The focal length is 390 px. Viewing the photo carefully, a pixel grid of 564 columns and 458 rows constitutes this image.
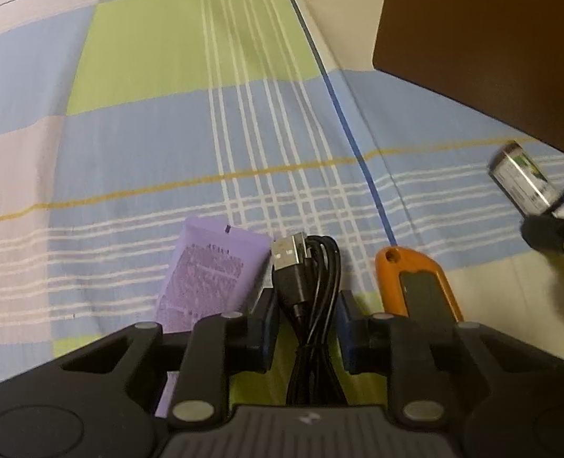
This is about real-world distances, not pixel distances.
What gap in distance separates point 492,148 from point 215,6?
0.784 ft

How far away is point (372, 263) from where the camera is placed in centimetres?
18.6

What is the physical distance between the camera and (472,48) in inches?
7.61

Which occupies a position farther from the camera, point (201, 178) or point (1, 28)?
point (1, 28)

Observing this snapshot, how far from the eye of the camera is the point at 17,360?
0.157 m

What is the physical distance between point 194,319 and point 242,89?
151 millimetres

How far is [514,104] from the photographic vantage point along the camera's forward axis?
0.210 m

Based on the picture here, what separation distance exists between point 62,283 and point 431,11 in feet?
0.815

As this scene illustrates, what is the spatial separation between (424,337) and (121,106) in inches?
8.83

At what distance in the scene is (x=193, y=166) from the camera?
0.210 meters

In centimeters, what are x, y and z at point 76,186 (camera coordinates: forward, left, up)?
(20.2, 11.8, 2.3)

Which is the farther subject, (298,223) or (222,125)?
(222,125)

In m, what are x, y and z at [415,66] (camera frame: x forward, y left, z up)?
(0.227, -0.085, 0.105)

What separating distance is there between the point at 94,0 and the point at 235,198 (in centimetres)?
26.4

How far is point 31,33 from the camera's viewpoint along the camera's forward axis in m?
0.272

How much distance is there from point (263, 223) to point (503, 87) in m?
0.168

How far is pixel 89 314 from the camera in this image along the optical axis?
0.170 meters

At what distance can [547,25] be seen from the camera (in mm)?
153

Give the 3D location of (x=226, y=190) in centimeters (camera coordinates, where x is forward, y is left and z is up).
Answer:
(20.4, 2.9, 2.0)

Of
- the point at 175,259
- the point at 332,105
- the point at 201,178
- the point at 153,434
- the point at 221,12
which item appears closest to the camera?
the point at 153,434

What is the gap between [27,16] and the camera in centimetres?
28.7

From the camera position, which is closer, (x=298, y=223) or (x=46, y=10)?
(x=298, y=223)

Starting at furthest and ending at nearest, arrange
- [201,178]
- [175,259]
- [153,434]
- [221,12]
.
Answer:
[221,12]
[201,178]
[175,259]
[153,434]
